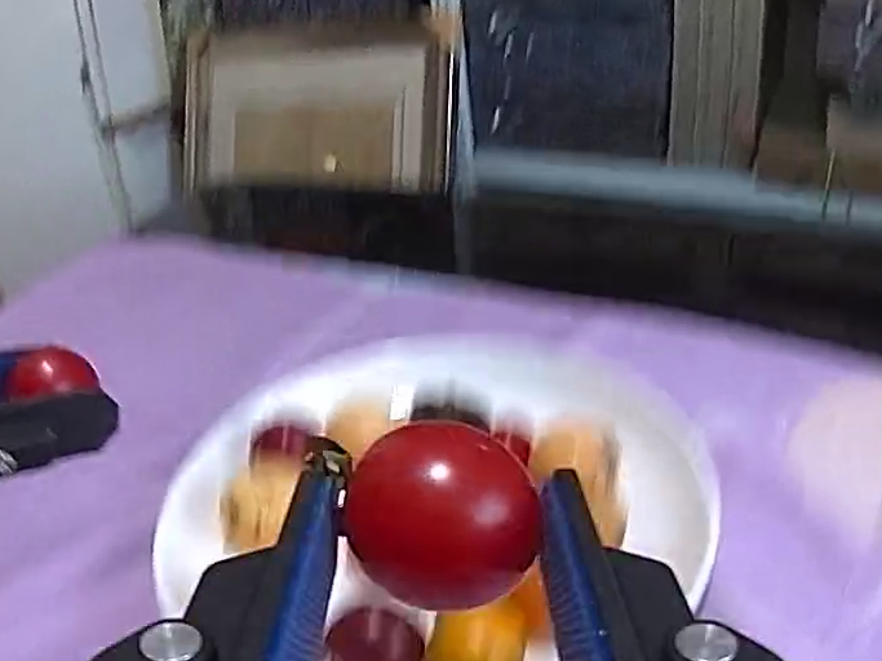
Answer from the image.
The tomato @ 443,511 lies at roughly 11 centimeters from the camera.
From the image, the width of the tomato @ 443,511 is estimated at 3 centimeters.
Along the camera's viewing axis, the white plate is 36 centimeters out.
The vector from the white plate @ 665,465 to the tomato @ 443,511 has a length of 28 centimeters.
